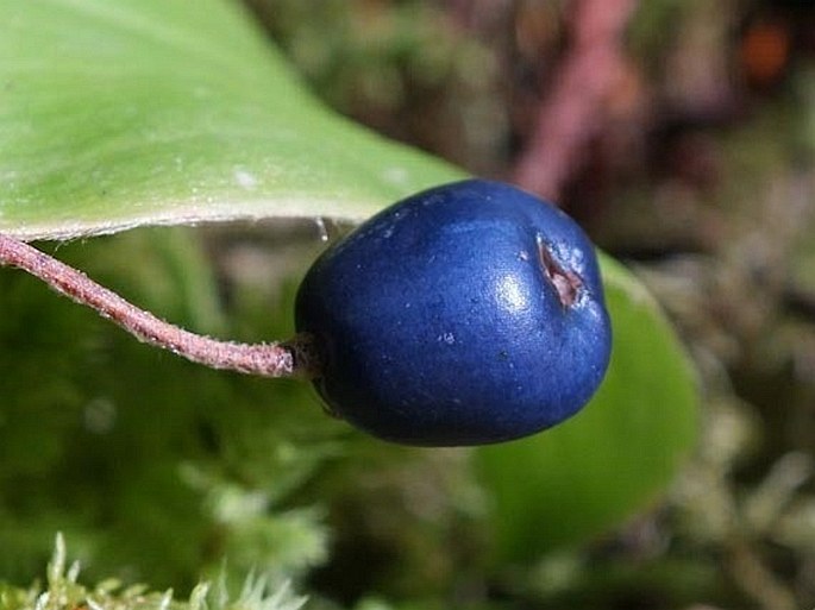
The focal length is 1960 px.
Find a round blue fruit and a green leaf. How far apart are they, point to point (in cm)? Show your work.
Round blue fruit: at (457, 318), depth ≈ 5.6 cm
Green leaf: at (600, 438), depth ≈ 8.3 cm
Difference across the image ≈ 0.9 cm
Depth difference = 8.3 − 5.6 = 2.7 cm
Total distance = √(difference across the image² + depth difference²) = √(0.9² + 2.7²) = 2.8 cm
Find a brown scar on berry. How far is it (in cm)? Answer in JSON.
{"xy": [559, 277], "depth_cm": 5.9}
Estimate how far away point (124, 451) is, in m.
0.082
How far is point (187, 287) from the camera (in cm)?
8.9
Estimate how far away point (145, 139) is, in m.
0.060
